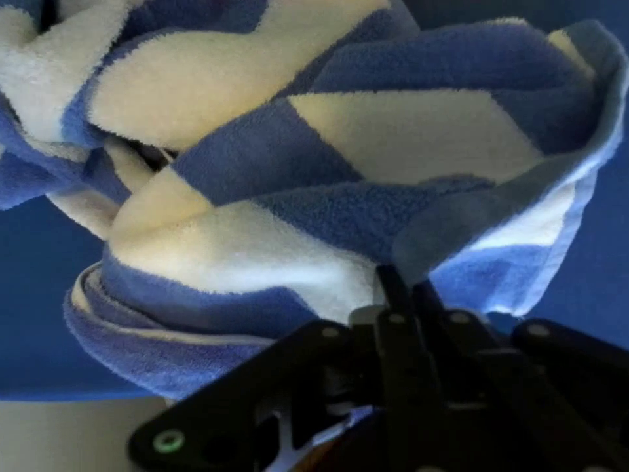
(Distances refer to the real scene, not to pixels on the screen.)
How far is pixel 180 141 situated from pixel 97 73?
0.055 meters

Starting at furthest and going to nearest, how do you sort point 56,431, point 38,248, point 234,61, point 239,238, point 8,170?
point 56,431, point 38,248, point 8,170, point 234,61, point 239,238

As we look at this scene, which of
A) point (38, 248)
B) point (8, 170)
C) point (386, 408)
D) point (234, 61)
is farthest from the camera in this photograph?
point (38, 248)

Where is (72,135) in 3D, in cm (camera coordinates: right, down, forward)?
(-14.0, -5.8, 27.9)

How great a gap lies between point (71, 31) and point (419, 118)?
19.6 cm

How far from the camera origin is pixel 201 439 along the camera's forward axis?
85 millimetres

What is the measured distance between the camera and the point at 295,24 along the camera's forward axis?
281mm

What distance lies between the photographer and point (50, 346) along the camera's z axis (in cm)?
53.3

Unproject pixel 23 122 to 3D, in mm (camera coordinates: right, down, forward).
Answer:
(-173, -68, 287)

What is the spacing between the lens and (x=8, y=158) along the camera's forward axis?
13.80 inches

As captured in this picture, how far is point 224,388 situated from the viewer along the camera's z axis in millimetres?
99

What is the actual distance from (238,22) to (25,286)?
0.385 m

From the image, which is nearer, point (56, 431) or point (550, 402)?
point (550, 402)

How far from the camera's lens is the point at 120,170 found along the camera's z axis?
355 mm

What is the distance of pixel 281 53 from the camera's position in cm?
27.0

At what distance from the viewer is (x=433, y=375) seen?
0.097 meters

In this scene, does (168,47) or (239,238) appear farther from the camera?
(168,47)

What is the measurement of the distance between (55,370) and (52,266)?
0.136m

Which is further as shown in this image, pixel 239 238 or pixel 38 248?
pixel 38 248

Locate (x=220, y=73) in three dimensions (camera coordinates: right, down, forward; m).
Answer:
(-0.052, -0.090, 0.267)

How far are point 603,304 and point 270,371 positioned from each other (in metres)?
0.344

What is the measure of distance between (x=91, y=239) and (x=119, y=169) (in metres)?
0.136

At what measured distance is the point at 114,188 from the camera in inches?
14.46
